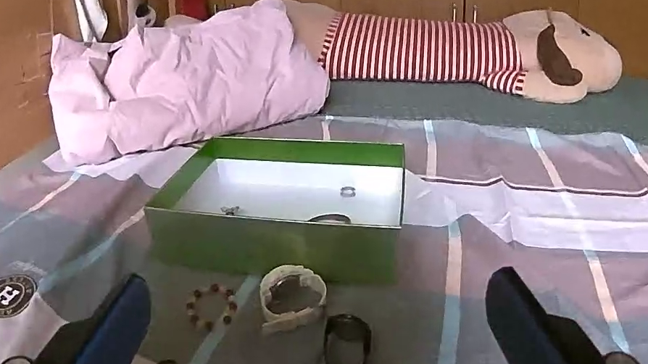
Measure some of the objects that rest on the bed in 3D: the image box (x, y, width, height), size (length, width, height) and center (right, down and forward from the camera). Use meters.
white wristwatch: [259, 265, 68, 69], [0.064, 0.050, 0.033], [-0.027, 0.109, 0.409] m

